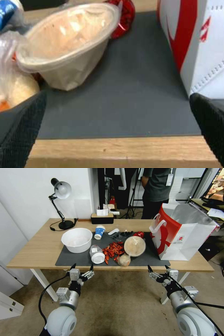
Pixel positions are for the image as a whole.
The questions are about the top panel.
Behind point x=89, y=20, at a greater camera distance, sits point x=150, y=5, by 21.3 cm.
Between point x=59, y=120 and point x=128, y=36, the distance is 24.7 cm.
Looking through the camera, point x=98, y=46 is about 27.5 cm away.
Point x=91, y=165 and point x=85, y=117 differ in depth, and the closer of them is point x=91, y=165.
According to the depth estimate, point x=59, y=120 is 24.6 cm from the camera.
